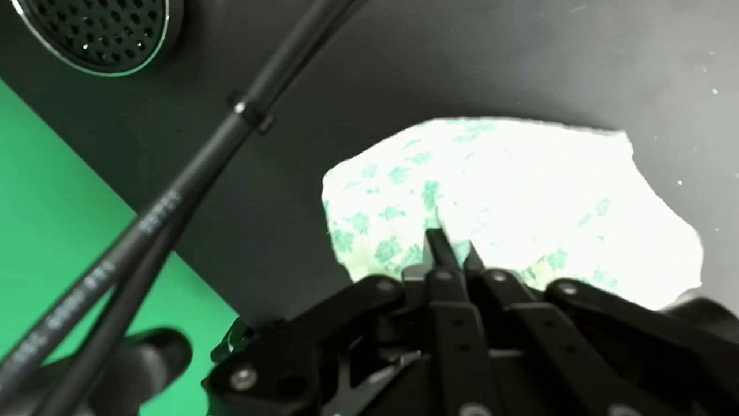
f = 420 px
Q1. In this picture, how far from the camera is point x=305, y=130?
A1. 28.0 centimetres

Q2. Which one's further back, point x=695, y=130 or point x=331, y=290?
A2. point x=331, y=290

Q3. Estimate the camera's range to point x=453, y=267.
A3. 13.5 centimetres

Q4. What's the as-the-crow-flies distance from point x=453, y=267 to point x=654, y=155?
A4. 19.7 centimetres

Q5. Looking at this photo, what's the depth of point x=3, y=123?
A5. 28.4 centimetres

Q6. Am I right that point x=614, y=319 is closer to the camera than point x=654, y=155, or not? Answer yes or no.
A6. yes

